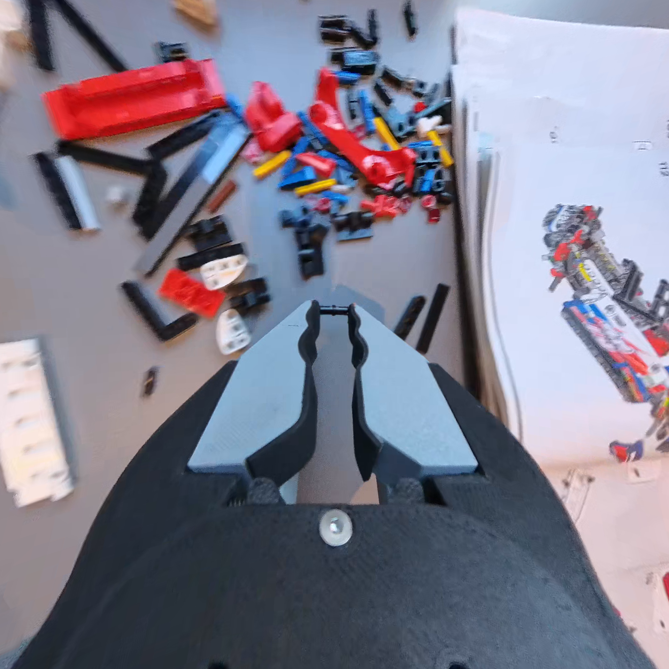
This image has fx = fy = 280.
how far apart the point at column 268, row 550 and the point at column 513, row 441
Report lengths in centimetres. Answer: 6.1 cm
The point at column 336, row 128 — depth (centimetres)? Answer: 16.6 cm
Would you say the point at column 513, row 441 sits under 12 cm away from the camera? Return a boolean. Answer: true
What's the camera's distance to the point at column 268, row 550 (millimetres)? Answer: 47 mm
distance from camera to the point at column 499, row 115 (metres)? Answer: 0.171 m
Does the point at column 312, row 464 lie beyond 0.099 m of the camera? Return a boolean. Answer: true
